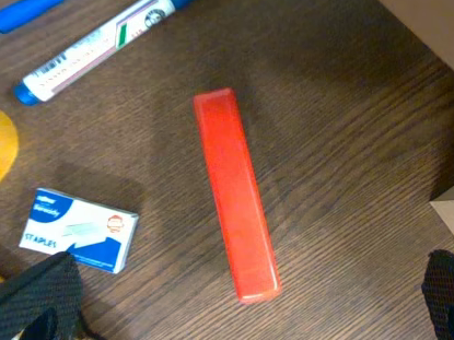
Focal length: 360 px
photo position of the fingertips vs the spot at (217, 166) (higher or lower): lower
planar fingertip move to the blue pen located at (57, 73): 10.9 centimetres left, 2.2 centimetres up
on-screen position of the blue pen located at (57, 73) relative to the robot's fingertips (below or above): above
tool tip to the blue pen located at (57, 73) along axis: 12.0 centimetres
